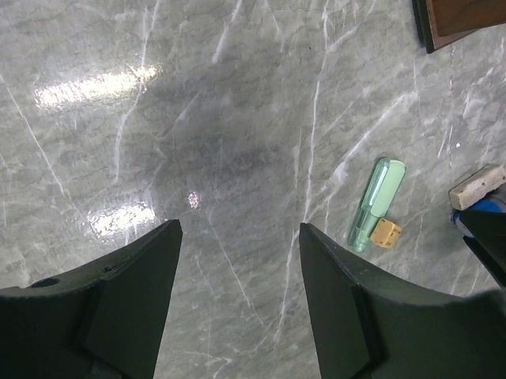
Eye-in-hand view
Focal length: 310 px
- Quick one: lateral offset from the jaws to the tan eraser at 491,177? I need it in cm. Round it. Format: JSON Count right as positive.
- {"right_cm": 23}
- How far is the tan eraser at 491,177 in front of your fingers, counting only the gripper's forward direction? I need it in cm. Round it. Format: JSON
- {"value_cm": 11}
